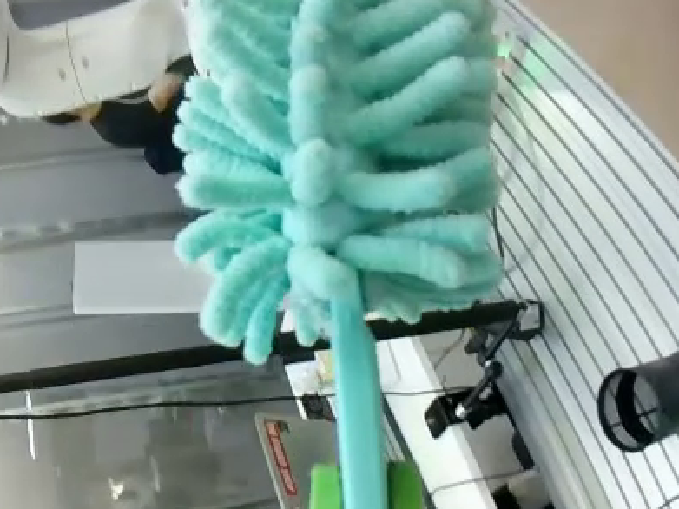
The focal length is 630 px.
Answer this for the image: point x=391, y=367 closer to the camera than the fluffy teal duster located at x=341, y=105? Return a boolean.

False

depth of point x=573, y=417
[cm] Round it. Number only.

71

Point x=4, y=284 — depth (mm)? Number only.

3191

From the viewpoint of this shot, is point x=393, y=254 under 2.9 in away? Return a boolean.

False

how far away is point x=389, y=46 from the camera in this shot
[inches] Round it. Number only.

5

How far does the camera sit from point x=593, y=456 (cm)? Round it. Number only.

67

